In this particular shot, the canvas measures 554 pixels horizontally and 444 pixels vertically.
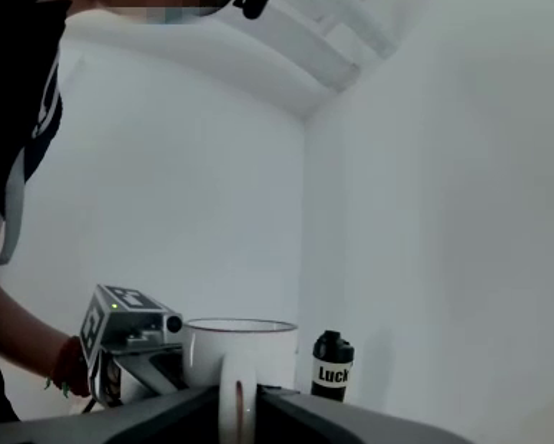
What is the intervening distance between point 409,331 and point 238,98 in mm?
998

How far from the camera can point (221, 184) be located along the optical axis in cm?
71.8

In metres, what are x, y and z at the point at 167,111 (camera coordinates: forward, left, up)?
(0.685, 0.363, 0.405)

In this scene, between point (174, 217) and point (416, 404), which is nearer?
point (416, 404)

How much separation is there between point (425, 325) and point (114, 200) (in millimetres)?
840

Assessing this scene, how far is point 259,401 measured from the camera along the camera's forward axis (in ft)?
0.24

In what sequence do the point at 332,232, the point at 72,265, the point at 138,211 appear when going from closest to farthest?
the point at 72,265, the point at 138,211, the point at 332,232

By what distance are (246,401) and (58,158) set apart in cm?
76.7

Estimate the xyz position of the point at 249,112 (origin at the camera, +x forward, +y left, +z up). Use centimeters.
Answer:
(89.2, 10.4, 46.0)

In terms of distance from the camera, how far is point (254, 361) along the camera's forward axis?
0.286ft

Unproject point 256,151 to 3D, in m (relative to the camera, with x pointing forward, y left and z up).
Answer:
(0.846, 0.075, 0.274)

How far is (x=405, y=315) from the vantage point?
0.45 meters

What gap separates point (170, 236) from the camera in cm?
57.2

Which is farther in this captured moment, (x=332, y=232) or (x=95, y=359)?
(x=332, y=232)

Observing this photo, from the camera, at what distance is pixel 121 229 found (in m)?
0.50

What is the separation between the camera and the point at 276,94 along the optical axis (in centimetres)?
96.3

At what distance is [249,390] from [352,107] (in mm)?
945

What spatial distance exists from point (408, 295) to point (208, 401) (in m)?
0.53

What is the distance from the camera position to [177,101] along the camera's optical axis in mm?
719

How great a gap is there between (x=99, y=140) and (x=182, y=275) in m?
0.50

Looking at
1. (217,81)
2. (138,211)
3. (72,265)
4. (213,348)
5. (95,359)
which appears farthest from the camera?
(217,81)

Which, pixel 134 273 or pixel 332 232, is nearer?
pixel 134 273

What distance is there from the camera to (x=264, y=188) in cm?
81.5
